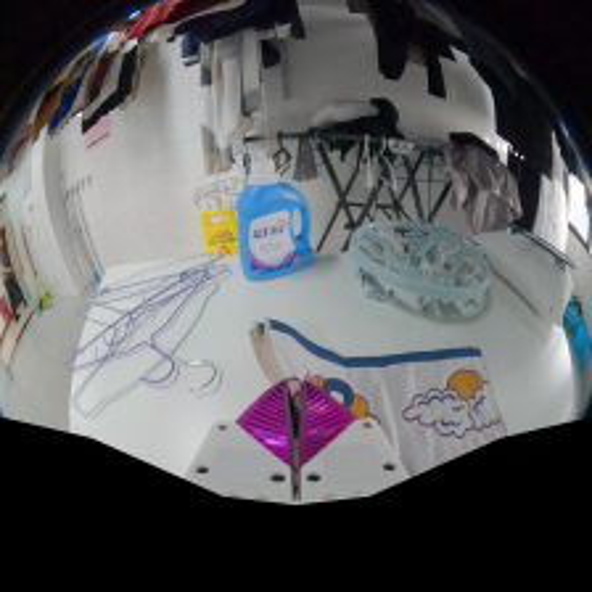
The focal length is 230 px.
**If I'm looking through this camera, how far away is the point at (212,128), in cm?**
about 66.8 centimeters

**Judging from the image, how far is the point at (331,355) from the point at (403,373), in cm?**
about 10.0 centimeters

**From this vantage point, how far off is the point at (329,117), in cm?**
about 90.9 centimeters

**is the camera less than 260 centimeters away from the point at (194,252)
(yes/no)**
yes

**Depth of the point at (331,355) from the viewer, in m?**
about 0.304 meters

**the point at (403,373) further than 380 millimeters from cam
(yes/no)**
no

